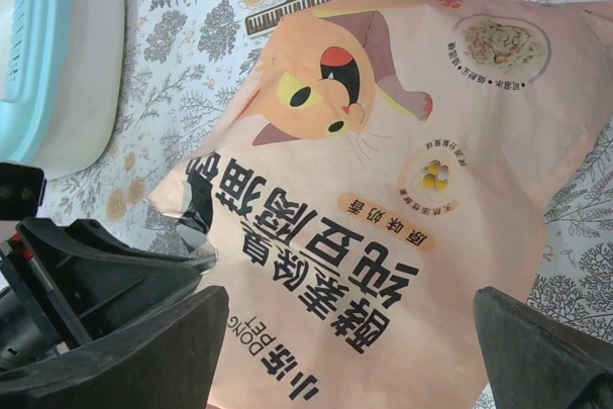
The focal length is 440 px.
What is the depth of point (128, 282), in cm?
29.0
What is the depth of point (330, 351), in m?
0.199
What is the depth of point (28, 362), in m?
0.301
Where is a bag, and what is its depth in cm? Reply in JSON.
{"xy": [403, 135], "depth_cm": 21.5}
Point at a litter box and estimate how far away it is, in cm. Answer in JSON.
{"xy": [19, 49], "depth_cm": 42.5}
